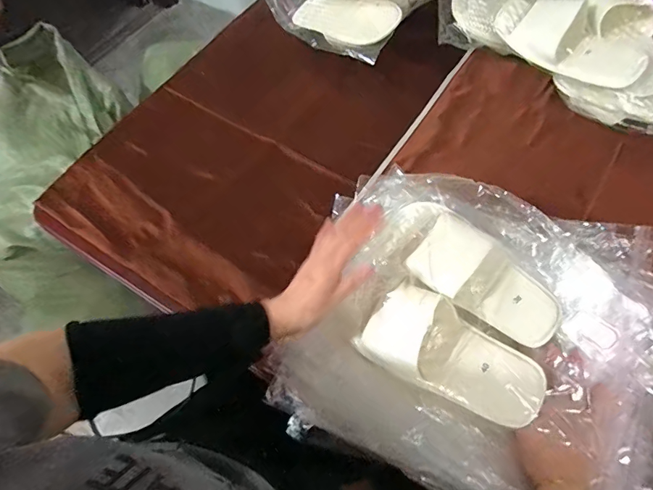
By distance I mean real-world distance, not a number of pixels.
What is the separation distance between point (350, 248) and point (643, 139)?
0.534m

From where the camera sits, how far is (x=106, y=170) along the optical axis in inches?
27.50

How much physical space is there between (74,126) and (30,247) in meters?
0.326

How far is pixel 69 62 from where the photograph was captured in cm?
109.8

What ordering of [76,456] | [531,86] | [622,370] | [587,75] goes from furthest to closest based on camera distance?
[531,86], [587,75], [622,370], [76,456]

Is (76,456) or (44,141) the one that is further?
(44,141)

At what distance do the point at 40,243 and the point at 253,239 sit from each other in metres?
0.644

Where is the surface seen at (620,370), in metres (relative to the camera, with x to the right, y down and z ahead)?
(0.347, 0.147, 0.457)

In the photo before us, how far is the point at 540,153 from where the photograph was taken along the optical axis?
0.643 meters

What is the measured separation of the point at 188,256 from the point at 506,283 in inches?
17.65

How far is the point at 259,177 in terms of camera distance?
26.43 inches

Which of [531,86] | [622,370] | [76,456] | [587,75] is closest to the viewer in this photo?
[76,456]

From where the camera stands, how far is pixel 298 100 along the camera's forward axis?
83.2 centimetres

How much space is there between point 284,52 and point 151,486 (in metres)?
0.798

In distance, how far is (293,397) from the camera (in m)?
0.509

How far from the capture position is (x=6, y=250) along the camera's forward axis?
96.9 cm

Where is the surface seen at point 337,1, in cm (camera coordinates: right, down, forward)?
(2.4, -47.7, 81.0)

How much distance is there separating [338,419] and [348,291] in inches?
6.32

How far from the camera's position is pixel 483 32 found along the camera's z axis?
0.700 m

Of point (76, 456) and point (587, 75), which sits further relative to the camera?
point (587, 75)

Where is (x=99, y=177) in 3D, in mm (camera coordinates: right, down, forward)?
(-363, -109, 698)

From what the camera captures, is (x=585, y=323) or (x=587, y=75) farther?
(x=587, y=75)

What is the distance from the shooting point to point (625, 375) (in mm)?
454
